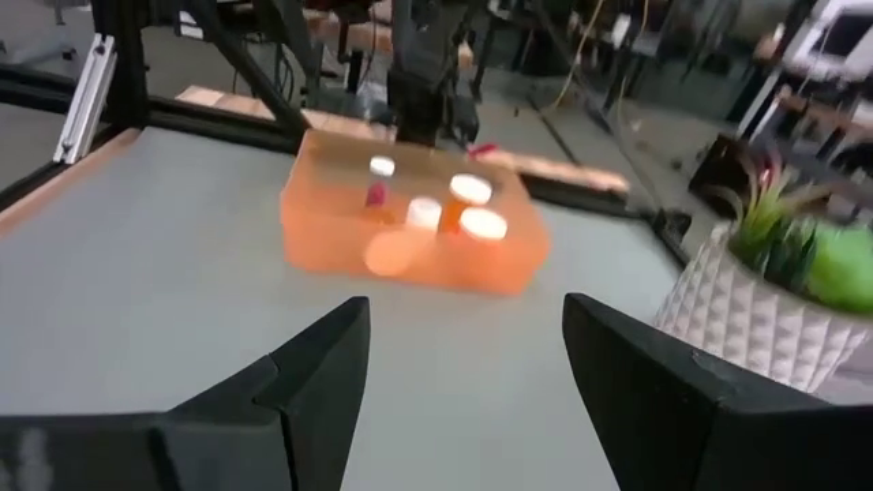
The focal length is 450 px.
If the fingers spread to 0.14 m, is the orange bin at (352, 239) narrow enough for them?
no
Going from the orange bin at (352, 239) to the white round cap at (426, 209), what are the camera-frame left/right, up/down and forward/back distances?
right: 0.063 m, up: 0.029 m, forward: 0.035 m
